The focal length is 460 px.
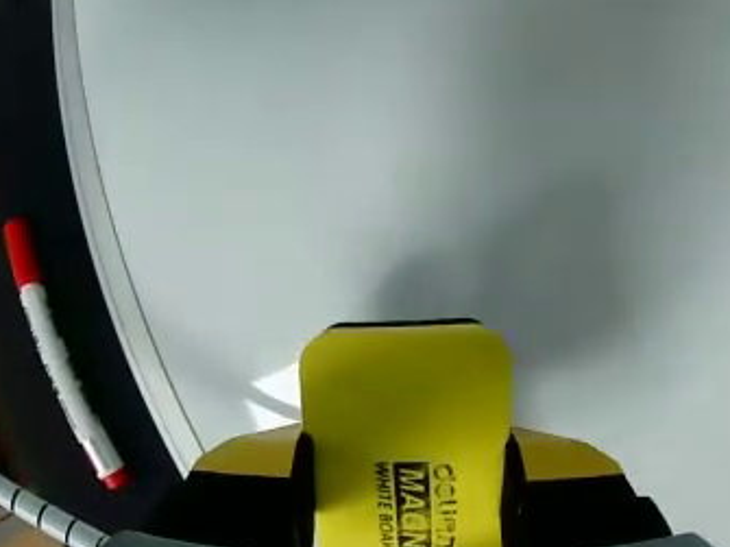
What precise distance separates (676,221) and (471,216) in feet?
0.29

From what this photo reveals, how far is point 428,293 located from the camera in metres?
0.17

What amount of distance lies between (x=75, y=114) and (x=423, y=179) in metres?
0.18

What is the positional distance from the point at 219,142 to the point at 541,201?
0.13 m

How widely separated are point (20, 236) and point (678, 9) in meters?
0.35

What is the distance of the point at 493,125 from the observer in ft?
0.54

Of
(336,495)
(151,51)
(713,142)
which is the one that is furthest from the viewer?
(151,51)

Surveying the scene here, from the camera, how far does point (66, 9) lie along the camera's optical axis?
19.2 centimetres

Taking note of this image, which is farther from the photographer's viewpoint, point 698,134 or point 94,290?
point 94,290

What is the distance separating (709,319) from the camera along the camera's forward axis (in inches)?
6.00

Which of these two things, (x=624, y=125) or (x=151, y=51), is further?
(x=151, y=51)

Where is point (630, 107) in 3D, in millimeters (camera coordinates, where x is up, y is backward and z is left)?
(67, -157, -108)

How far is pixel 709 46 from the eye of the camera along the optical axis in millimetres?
150

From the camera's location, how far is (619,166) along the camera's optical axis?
0.517 ft

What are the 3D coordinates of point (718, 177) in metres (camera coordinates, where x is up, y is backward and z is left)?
(0.038, -0.151, -0.151)

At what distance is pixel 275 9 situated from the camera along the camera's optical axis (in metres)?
0.17

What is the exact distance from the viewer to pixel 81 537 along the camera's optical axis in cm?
19.6

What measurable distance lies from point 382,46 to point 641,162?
0.12m

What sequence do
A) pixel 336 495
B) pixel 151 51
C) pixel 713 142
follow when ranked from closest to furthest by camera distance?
1. pixel 336 495
2. pixel 713 142
3. pixel 151 51

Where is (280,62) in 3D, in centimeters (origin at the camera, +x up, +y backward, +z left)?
(8.7, -17.5, 3.7)

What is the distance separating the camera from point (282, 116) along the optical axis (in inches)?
6.87

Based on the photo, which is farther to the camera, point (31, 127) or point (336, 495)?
point (31, 127)

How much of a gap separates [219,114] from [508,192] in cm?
12.2
